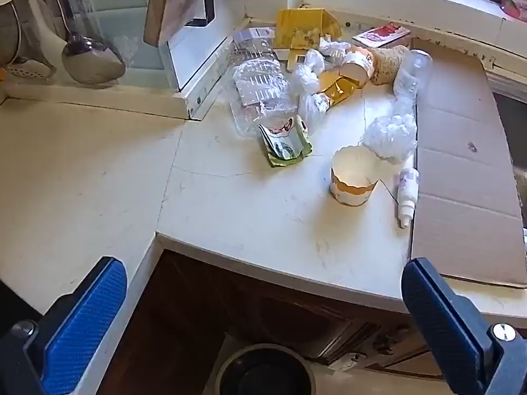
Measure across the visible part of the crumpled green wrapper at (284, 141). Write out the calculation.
Physical span ≈ 5.6 cm
Endpoints: (264, 147), (307, 136)
Span in pixels = √((307 - 264)² + (147 - 136)²) = 44 px
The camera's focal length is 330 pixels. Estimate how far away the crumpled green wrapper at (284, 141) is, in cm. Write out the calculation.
Distance = focal length · physical span / span in pixels = 330 · 5.6 / 44 = 42.0 cm
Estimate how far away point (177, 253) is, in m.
0.417
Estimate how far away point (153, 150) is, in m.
0.444
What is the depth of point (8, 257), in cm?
33.8
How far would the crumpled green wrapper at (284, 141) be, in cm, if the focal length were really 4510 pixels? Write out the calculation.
Distance = focal length · physical span / span in pixels = 4510 · 5.6 / 44 = 574.0 cm
